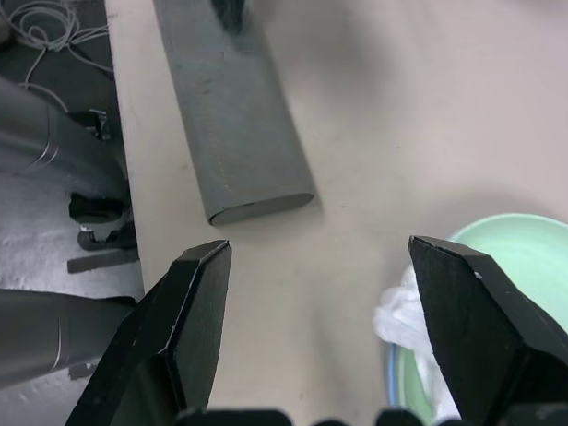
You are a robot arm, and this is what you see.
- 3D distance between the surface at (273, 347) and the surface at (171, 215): 9.1 cm.
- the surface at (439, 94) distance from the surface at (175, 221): 21.8 cm.
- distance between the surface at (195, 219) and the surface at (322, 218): 7.6 cm.
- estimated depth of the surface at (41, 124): 40.7 cm.
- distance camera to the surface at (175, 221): 20.3 cm.
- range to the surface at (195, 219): 20.6 cm.
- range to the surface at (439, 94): 28.0 cm.
